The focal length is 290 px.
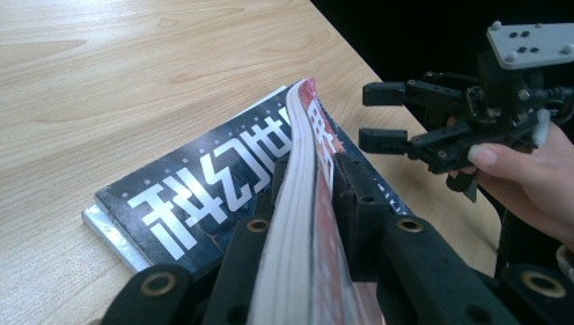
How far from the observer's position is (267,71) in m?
0.300

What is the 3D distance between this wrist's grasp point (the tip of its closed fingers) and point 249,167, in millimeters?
96

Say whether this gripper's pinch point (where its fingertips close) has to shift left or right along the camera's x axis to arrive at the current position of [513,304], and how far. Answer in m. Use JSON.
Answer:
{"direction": "right", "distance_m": 0.033}

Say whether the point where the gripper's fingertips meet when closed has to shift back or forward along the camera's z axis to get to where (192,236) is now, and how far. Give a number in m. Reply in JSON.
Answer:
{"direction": "forward", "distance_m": 0.048}

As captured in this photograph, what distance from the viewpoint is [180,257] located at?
15.3 centimetres

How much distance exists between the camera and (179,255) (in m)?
0.153

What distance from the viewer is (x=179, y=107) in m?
0.227

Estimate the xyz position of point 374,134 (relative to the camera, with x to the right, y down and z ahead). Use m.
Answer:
(0.072, -0.023, 0.245)

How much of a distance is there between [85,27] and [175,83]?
2.89 inches

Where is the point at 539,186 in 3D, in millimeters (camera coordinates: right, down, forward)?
(195, 18, 225)

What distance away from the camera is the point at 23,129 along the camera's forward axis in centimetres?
16.8

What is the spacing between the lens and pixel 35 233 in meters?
0.149

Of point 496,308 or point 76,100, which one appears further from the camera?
point 76,100

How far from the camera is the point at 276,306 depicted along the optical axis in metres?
0.051

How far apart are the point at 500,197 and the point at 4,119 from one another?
1.290ft

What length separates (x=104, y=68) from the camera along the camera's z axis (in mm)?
211

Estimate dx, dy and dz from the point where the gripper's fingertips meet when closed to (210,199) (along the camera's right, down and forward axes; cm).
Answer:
(-5.6, 1.5, 6.3)

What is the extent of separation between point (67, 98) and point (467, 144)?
284 mm

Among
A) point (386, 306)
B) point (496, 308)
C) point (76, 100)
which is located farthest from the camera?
point (76, 100)

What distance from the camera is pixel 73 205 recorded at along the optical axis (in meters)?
0.163

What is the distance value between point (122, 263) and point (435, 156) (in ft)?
0.741

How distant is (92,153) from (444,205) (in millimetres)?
358

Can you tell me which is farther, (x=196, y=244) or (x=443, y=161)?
(x=443, y=161)

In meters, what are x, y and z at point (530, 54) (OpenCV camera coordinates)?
(0.161, -0.072, 0.194)

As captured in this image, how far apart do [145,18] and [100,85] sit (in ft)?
0.284

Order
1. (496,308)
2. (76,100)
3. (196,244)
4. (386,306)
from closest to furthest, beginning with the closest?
(496,308)
(386,306)
(196,244)
(76,100)

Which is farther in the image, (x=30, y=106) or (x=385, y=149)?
(x=385, y=149)
